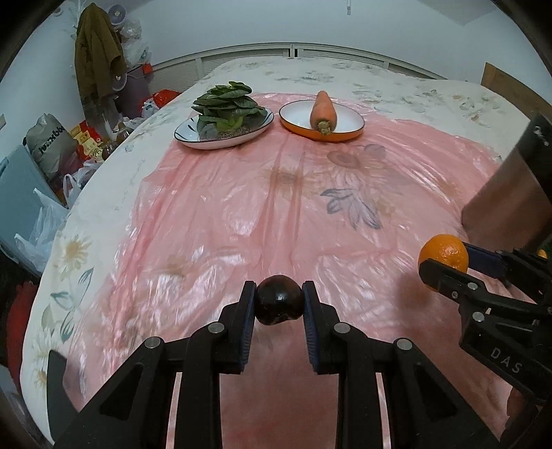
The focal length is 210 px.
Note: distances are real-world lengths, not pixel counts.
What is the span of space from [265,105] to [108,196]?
1.216 ft

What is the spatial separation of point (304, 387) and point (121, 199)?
34.2 cm

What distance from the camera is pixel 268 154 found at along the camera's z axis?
0.292 metres

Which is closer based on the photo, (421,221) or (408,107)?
(421,221)

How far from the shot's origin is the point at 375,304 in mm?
171

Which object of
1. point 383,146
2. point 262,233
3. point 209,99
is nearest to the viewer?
point 262,233

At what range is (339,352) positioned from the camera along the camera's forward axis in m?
0.068

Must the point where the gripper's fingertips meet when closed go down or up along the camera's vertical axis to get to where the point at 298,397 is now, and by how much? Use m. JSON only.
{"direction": "down", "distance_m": 0.092}

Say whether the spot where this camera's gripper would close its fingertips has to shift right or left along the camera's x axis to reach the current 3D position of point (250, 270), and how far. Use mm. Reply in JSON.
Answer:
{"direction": "left", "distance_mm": 24}

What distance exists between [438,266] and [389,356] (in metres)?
0.084

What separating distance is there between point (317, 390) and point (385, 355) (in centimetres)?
10.2

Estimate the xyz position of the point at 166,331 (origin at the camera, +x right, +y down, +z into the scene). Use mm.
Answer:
(-97, 86, 152)

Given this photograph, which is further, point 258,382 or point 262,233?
point 262,233

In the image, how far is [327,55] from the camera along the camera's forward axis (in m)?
1.257

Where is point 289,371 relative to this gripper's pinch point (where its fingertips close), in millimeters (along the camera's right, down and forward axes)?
(10, 73, 9)

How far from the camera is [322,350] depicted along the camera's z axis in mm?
69

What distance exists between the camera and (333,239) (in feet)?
0.697

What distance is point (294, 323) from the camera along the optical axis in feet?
0.537

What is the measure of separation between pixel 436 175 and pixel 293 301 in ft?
1.154

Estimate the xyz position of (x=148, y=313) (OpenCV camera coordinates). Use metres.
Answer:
(-0.118, 0.074, 0.159)

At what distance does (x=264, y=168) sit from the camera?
0.270 metres

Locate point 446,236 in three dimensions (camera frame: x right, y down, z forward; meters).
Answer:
(0.135, 0.003, 0.129)

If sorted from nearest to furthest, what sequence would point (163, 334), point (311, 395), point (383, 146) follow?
point (311, 395)
point (163, 334)
point (383, 146)

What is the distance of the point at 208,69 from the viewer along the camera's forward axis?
1373 mm

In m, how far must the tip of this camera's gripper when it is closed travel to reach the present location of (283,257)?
0.070

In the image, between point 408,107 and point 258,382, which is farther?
point 408,107

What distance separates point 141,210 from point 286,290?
217 mm
